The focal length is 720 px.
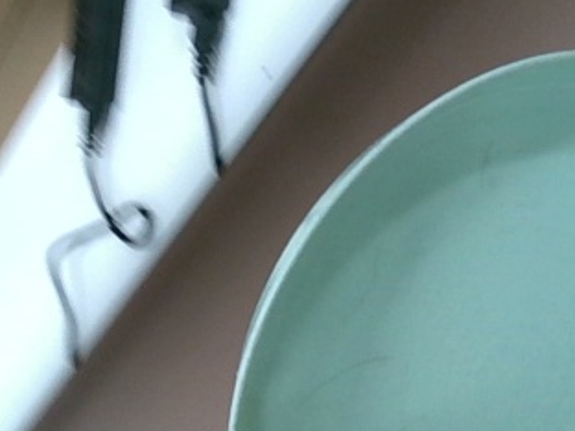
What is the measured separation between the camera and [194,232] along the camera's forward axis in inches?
21.88

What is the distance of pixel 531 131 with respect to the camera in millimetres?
183

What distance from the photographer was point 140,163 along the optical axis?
601mm

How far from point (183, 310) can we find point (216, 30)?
0.716 feet

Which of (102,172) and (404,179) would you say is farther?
(102,172)

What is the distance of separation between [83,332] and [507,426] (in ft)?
1.638

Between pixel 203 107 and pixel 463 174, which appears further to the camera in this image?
pixel 203 107

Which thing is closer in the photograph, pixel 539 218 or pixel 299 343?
pixel 299 343

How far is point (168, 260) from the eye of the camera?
573 mm

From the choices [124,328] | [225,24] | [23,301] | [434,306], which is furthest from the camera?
[23,301]

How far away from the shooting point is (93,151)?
63.7 centimetres

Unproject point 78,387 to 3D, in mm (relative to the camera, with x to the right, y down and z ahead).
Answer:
(-190, 156, 644)

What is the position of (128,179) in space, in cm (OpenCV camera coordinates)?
(-13.7, -3.1, 61.1)

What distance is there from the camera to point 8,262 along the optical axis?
725 millimetres

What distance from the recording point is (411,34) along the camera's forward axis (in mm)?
441

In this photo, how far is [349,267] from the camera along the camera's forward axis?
0.569ft

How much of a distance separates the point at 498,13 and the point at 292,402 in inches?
12.05

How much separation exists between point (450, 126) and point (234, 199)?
369 mm

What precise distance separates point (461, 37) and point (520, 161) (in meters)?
0.253

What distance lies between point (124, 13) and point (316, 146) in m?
0.249

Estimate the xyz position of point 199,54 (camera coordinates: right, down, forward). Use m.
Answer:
(-0.067, -0.124, 0.545)

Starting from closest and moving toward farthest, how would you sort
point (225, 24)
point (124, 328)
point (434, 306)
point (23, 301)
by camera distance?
point (434, 306) → point (225, 24) → point (124, 328) → point (23, 301)

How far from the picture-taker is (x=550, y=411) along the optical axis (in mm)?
214
